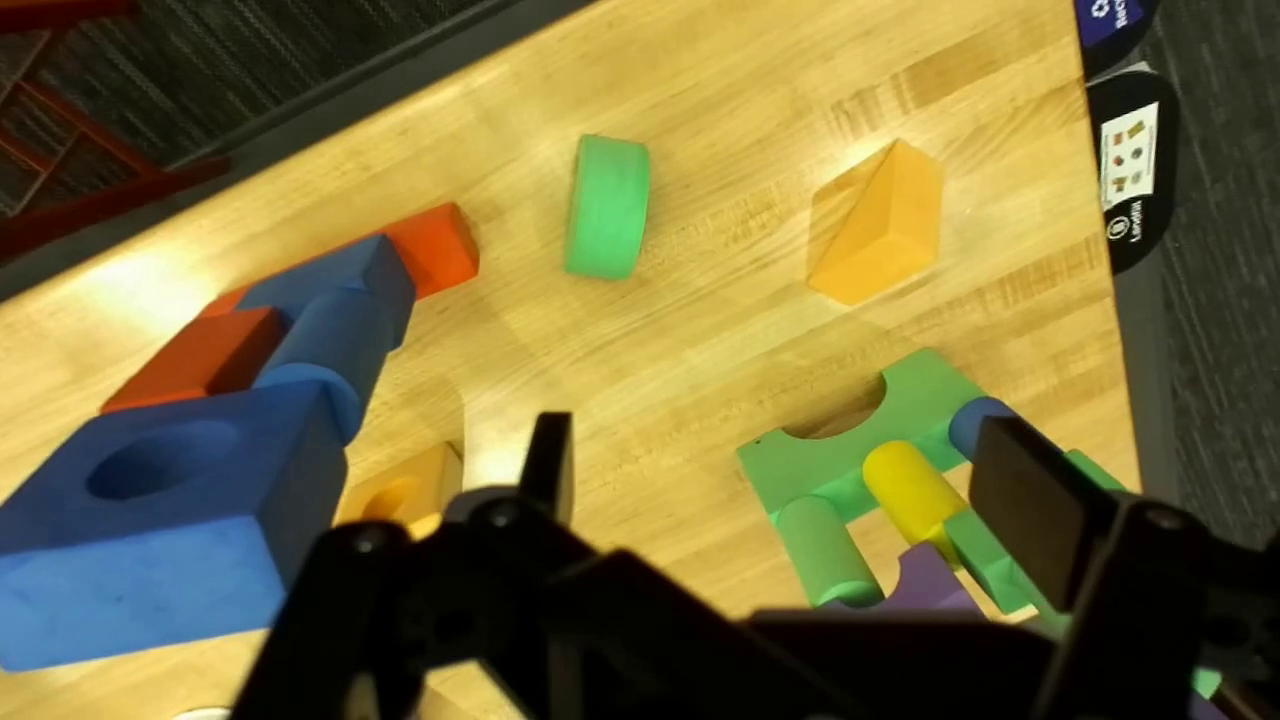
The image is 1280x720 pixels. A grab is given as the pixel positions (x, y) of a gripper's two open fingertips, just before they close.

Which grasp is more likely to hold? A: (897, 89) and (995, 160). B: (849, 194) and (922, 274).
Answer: B

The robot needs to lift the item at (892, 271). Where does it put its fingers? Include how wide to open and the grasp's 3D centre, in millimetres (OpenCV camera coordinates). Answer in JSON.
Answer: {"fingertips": [[836, 199], [945, 250]], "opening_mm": 84, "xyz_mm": [152, -81, 443]}

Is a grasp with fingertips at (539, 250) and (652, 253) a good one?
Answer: Yes

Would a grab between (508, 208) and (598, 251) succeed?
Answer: No

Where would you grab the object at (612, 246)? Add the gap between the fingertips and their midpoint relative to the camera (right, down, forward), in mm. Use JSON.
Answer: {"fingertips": [[554, 202], [652, 217]], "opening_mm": 58, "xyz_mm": [-21, -86, 421]}

